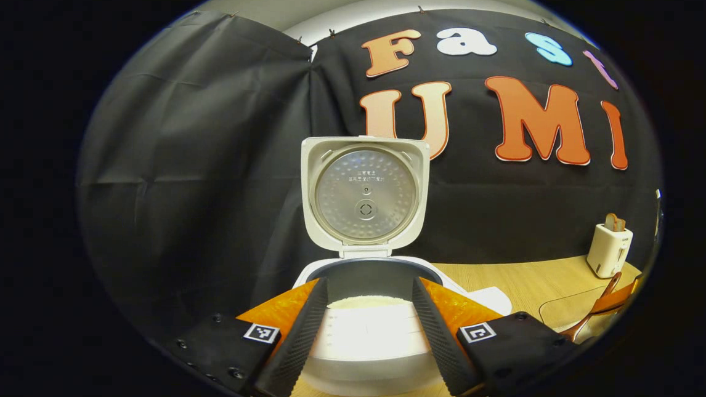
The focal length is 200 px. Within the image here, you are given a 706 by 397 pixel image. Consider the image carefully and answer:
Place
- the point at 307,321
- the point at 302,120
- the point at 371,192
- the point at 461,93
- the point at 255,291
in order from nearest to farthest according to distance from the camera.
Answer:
the point at 307,321, the point at 371,192, the point at 461,93, the point at 255,291, the point at 302,120

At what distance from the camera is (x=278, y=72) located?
75.4 cm

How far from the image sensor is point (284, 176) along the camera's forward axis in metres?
0.80

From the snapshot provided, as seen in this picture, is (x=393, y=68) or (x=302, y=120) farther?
(x=302, y=120)

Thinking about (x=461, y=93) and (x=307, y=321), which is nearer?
(x=307, y=321)

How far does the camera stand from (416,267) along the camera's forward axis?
33.1 cm

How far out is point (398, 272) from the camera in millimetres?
357

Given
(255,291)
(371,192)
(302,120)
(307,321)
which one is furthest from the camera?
(302,120)

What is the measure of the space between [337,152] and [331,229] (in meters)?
0.18

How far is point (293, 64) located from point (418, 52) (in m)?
0.70

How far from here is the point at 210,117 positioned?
501 mm

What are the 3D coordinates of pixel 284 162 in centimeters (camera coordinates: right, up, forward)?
(-29.6, 17.3, 80.5)

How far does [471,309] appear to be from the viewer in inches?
3.23

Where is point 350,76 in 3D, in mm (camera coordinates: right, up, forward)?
(-26, 668, 784)

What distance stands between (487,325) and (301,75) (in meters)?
1.26

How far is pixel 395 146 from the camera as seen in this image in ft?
1.19

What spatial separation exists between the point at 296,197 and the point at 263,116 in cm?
42.9

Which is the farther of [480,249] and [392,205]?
[480,249]

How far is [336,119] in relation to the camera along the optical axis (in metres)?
0.91

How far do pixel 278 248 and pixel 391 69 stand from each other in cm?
95.1

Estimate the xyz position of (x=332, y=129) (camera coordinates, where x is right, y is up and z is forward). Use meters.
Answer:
(-0.105, 0.381, 0.904)

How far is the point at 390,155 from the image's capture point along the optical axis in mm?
368

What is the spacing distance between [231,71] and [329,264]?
35.08 inches
